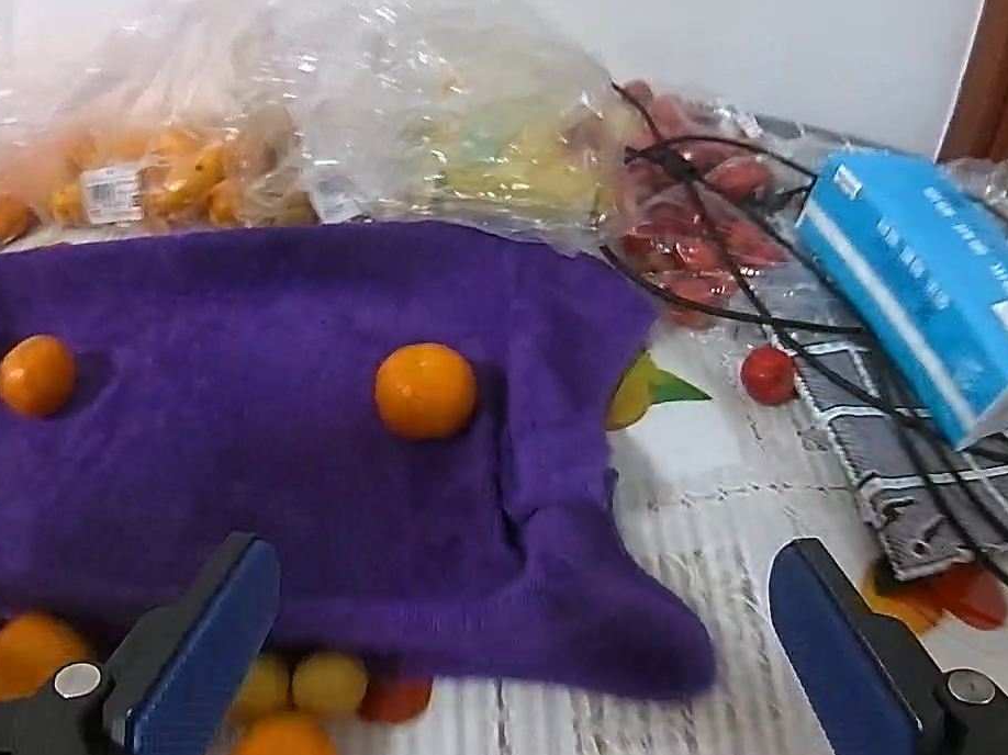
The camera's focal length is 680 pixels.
Toward which side of the frame must the purple towel located at <222, 407> be moved to get to the orange located at <423, 392>? Say left or right.
right
Horizontal position check: is the blue box located at <960, 308> right or left of the orange located at <423, 392> in the image?
right
Is the orange located at <423, 392> over 2 cm wide? (yes/no)
yes
